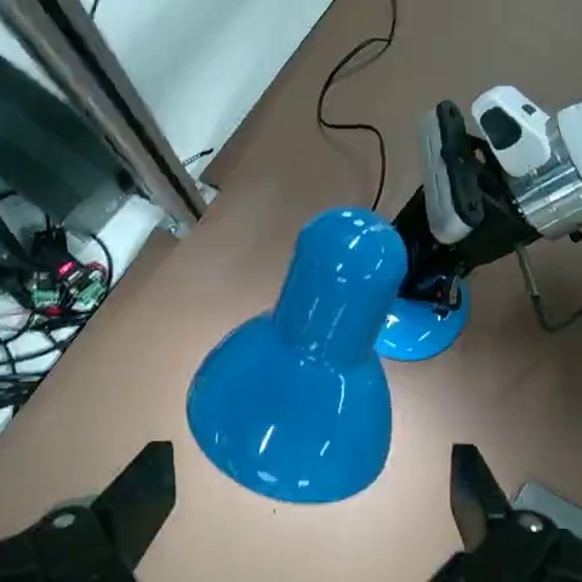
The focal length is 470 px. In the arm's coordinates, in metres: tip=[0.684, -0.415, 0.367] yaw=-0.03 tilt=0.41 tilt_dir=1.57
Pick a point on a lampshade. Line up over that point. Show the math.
Lampshade: pixel (308, 388)
Spot straight below the gripper: (325, 446)
Error right in the picture: about -0.008 m
Error up in the picture: about 0.025 m
Picture right, in the arm's axes = (cos(yaw), sin(yaw)) = (cos(-0.03), sin(-0.03)) = (1.000, -0.030)
Picture up, in the arm's axes = (-sin(yaw), cos(yaw)) = (0.030, 1.000)
Move = error right * picture right + error up * picture up = -0.008 * (1.000, -0.030) + 0.025 * (0.030, 1.000) = (-0.007, 0.025) m
Goal = tip + move = (0.684, -0.415) + (-0.007, 0.025) = (0.677, -0.390) m
Distance to move = sqrt((-0.007)^2 + 0.025^2) = 0.026 m
Lined up already (within 0.02 m)? 0.026 >= 0.02, so no
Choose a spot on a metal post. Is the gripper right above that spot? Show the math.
Metal post: pixel (109, 109)
Spot straight below the gripper: (325, 446)
Error right in the picture: about -0.176 m
Error up in the picture: about 0.247 m
Picture right, in the arm's axes = (cos(yaw), sin(yaw)) = (cos(-0.03), sin(-0.03)) = (1.000, -0.030)
Picture up, in the arm's axes = (-sin(yaw), cos(yaw)) = (0.030, 1.000)
Move = error right * picture right + error up * picture up = -0.176 * (1.000, -0.030) + 0.247 * (0.030, 1.000) = (-0.169, 0.252) m
Goal = tip + move = (0.684, -0.415) + (-0.169, 0.252) = (0.515, -0.163) m
Distance to move = sqrt((-0.169)^2 + 0.252^2) = 0.303 m
Lined up (within 0.02 m)? 0.303 >= 0.02, so no
